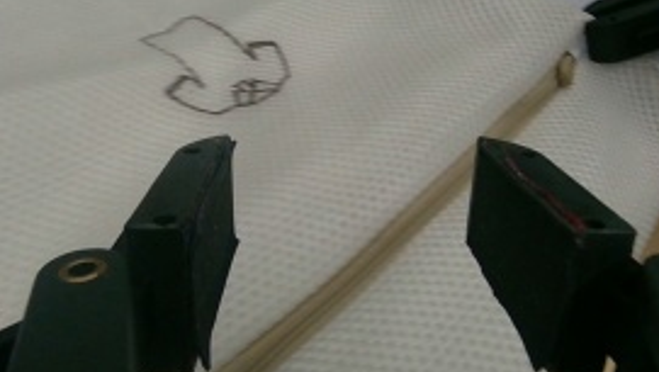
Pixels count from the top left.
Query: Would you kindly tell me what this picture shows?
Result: It shows a robot gripper's open dark jaws above a white textured surface with a long tan strip lying diagonally across it.
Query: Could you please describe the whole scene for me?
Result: Two dark gripper jaws reach in from the left and right over a white, textured surface that looks like fabric. A long tan strip runs diagonally between them, and a thin dark outline forms an irregular loop at the upper left. Another dark object is partly visible in the top right corner.
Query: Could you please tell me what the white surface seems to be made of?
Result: Woven or mesh-like fabric
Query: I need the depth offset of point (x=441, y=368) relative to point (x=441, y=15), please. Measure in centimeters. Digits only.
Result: -10.9
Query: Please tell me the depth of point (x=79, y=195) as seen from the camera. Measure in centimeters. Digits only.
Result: 18.4
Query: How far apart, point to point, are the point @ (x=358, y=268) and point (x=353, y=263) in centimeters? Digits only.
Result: 0.2
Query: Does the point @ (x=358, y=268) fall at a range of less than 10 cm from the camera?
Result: nope
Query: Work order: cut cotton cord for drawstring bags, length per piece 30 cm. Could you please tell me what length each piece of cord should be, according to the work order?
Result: 30 cm
